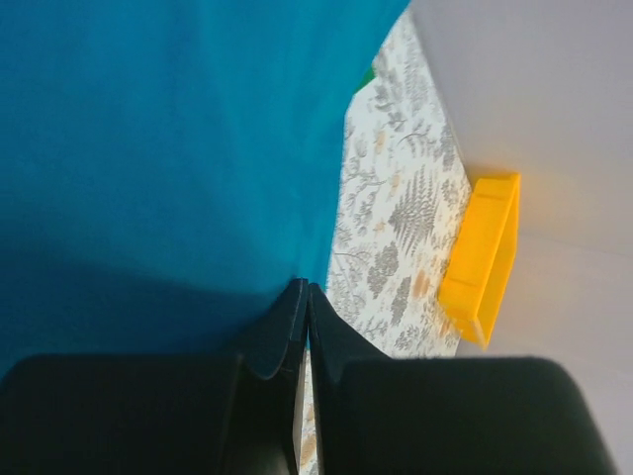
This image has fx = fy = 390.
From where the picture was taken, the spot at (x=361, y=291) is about 13.5 inches away.
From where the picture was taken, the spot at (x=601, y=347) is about 32.4 inches away.
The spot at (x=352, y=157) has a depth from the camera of 10.8 inches.
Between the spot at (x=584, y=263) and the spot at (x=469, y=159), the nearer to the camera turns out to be the spot at (x=469, y=159).
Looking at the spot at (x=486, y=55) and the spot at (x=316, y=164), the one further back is the spot at (x=486, y=55).
